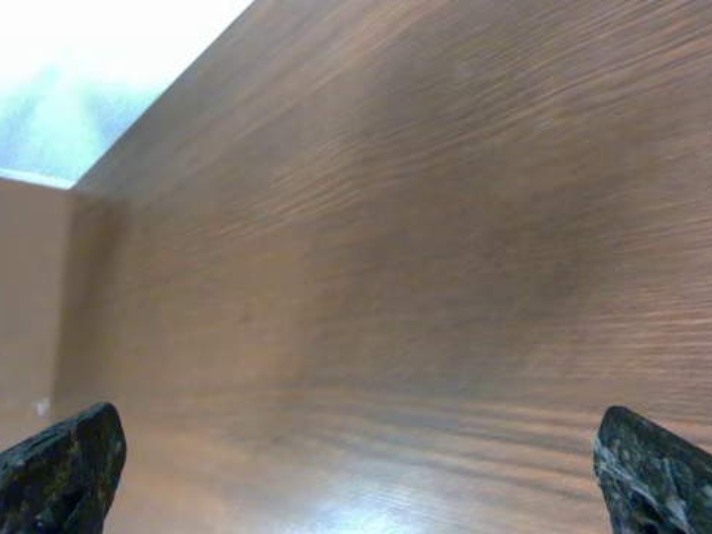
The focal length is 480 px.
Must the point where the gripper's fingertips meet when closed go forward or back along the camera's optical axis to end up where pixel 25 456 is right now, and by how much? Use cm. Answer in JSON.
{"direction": "back", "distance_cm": 2.3}

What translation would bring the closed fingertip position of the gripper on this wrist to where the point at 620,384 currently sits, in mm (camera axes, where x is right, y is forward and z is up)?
(110, 104, -15)

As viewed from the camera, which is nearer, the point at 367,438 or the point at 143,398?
the point at 367,438

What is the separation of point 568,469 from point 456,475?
0.061 meters

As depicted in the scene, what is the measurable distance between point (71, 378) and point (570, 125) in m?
0.855

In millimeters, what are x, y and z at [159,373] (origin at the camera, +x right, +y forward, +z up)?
(-221, 542, -119)

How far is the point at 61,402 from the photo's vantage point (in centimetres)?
83.3

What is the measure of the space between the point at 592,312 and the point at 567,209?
4.9 cm

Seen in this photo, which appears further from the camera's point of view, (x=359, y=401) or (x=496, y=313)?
(x=359, y=401)

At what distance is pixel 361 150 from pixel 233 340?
0.209 meters

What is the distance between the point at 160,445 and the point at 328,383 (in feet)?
0.942

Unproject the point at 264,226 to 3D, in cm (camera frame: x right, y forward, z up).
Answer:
(-7.9, 41.6, 3.5)

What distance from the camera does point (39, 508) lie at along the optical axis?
2.81 inches

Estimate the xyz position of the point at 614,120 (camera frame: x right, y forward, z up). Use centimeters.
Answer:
(11.6, 21.4, 6.6)

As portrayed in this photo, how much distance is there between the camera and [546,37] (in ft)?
0.794

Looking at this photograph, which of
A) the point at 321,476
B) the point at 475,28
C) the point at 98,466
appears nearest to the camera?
the point at 98,466

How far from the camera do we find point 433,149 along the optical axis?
28.9cm

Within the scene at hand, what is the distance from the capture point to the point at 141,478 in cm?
54.6

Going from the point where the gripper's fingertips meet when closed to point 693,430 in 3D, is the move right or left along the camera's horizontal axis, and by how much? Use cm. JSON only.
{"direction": "right", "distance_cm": 12.7}

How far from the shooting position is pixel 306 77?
1.305 ft

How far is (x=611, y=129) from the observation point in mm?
214

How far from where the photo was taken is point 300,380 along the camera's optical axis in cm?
35.6

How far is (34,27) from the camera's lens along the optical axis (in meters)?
0.517

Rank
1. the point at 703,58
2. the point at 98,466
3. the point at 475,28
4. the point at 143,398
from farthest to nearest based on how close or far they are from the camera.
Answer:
the point at 143,398, the point at 475,28, the point at 703,58, the point at 98,466

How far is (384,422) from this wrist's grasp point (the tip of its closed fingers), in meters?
0.206

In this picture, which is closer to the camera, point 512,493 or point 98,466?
point 98,466

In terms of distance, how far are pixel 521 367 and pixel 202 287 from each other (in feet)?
1.152
